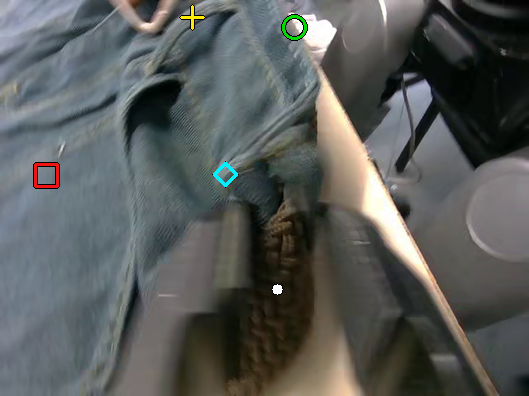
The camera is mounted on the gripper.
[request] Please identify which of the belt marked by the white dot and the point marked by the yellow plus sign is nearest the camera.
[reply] belt marked by the white dot
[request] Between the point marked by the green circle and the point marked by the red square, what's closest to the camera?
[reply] point marked by the green circle
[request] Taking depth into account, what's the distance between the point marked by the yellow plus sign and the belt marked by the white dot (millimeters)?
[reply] 117
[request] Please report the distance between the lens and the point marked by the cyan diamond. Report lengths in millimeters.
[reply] 94
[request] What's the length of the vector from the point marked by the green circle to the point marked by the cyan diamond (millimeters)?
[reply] 61
